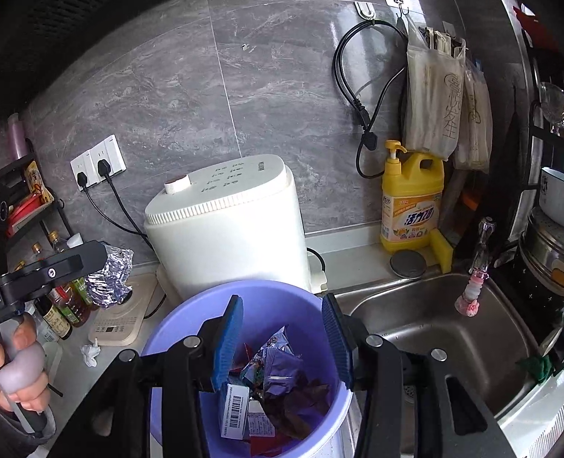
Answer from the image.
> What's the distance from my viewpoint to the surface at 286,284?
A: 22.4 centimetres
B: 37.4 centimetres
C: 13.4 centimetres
A
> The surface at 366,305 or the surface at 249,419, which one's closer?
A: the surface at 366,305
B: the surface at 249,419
B
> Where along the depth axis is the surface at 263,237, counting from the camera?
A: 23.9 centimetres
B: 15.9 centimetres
A
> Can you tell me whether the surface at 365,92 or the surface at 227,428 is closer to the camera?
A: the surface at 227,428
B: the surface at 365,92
A
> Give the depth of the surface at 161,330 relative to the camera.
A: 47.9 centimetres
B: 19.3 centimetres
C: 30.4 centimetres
B
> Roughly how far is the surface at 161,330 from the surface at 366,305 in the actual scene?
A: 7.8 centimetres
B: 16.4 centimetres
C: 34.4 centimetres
C
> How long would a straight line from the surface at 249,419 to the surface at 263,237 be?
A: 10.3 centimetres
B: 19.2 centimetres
B
